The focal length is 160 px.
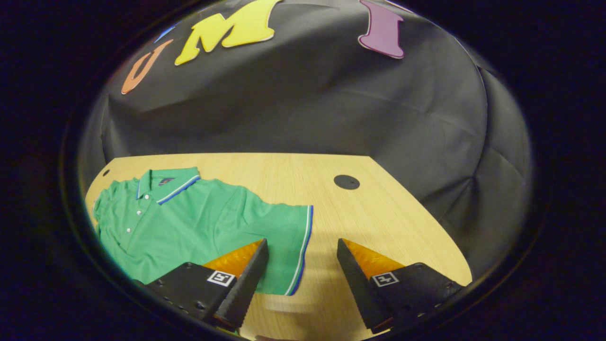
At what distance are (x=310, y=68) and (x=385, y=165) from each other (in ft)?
1.23

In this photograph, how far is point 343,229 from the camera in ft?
0.61

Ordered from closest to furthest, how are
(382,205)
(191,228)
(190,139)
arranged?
(191,228) → (382,205) → (190,139)

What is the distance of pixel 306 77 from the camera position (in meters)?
0.29

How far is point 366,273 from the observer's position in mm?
73

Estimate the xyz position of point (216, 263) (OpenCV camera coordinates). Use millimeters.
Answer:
(-68, 76, 81)

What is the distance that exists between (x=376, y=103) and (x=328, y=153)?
21.4 centimetres

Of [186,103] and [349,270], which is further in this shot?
[186,103]

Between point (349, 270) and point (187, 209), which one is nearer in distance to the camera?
point (349, 270)

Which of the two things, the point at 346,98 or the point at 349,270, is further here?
the point at 346,98

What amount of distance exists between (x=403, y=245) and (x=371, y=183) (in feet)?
0.56

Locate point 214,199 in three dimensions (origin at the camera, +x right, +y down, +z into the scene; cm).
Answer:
(-14.2, 4.4, 20.5)

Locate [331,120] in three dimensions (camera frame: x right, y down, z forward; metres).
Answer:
(0.070, -0.160, 0.363)

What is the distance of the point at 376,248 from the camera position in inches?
6.00

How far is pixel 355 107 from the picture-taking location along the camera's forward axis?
0.34 metres

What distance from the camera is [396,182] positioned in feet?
1.01

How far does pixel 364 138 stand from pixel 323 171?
18.4cm

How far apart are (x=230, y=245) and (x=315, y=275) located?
101 mm

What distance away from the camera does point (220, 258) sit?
0.294 ft

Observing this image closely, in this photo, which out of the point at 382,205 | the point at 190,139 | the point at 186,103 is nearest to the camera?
the point at 382,205

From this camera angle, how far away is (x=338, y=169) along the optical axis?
1.130 feet

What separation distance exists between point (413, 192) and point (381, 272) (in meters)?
0.46

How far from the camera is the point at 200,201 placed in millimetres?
195
